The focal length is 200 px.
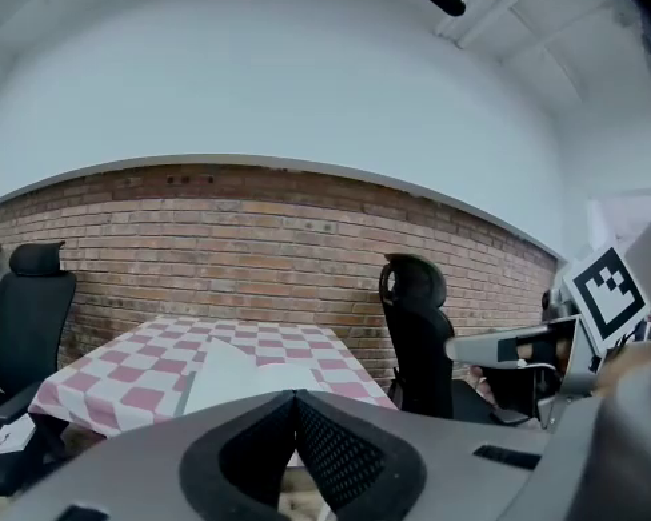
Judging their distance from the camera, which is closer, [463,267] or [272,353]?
[272,353]

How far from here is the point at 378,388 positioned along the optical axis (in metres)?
0.433

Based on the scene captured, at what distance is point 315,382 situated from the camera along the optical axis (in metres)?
0.417

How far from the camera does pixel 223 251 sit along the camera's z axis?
0.795 meters

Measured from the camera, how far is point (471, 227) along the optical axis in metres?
1.139

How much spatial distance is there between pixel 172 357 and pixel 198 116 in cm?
89.4

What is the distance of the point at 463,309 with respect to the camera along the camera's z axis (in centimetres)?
113.3

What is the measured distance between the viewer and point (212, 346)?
13.84 inches

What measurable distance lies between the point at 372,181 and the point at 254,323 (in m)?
0.811

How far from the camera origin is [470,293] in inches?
45.08

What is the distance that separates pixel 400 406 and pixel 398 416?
0.833 meters

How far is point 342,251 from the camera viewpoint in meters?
0.927

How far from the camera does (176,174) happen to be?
74.1 centimetres

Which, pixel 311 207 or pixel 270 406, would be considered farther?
pixel 311 207

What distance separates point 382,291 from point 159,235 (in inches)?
37.73

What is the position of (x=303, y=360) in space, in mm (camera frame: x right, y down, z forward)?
(-58, 286, 534)

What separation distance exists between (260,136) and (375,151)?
467mm

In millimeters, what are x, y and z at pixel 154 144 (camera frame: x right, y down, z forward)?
(-660, -501, 601)

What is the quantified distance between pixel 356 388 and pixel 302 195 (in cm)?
76.6

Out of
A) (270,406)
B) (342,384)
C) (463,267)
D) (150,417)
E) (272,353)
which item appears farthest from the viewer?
(463,267)

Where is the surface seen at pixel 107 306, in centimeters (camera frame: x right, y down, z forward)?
(-105.7, 18.7, 63.0)

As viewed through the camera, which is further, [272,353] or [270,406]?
[272,353]

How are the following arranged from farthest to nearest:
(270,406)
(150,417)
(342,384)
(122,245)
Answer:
(122,245)
(342,384)
(150,417)
(270,406)
